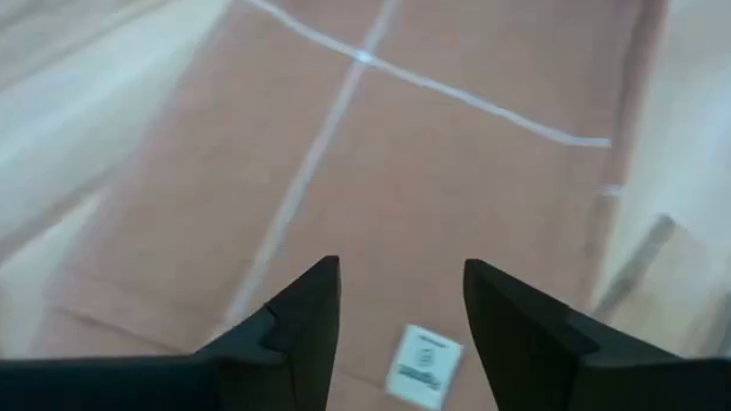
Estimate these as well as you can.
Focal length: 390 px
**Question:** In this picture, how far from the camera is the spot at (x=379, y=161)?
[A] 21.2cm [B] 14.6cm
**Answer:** A

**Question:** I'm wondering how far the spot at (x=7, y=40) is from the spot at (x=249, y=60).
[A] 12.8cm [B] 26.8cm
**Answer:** A

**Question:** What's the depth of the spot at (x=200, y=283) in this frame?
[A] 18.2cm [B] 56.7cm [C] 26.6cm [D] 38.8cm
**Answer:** A

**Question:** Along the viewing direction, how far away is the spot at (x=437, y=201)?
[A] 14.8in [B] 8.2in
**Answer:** B

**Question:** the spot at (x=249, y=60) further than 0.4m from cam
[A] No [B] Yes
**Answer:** A

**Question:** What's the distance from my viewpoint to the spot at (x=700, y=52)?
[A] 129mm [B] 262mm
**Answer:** B

